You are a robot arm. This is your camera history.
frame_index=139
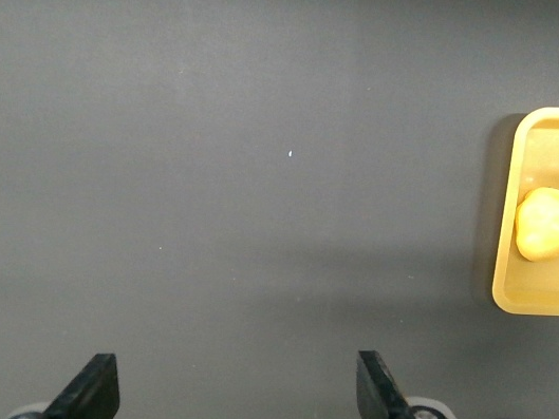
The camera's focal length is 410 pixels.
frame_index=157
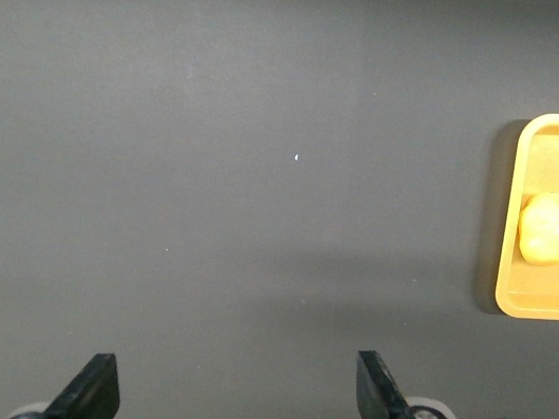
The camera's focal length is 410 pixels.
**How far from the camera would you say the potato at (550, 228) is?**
about 50.0 cm

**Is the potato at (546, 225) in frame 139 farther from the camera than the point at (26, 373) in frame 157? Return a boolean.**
false

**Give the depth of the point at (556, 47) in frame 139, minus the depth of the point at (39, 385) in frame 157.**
-8.3 cm

